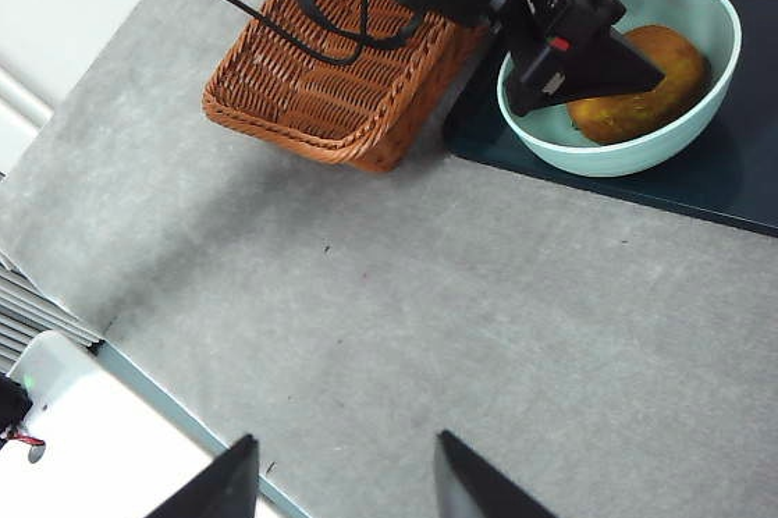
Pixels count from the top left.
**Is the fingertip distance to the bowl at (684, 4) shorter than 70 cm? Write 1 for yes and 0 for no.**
1

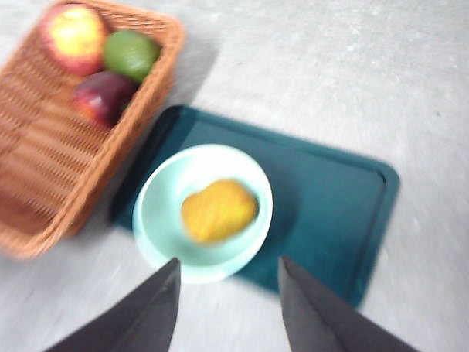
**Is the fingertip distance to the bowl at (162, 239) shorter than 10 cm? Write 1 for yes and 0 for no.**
0

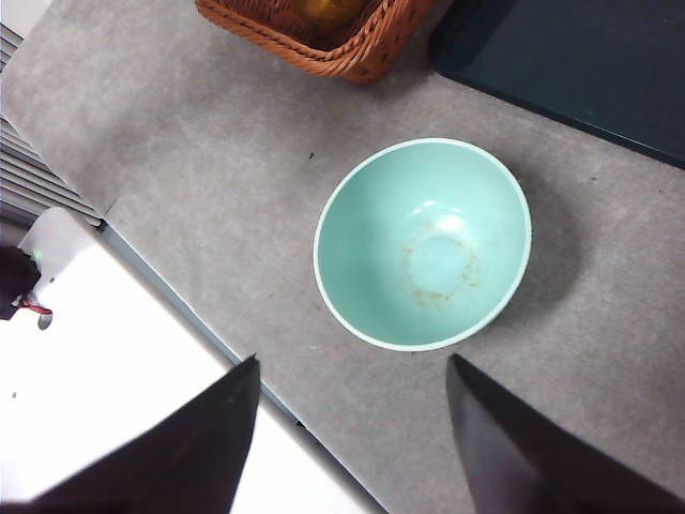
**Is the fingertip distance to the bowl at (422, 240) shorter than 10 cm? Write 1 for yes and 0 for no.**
0

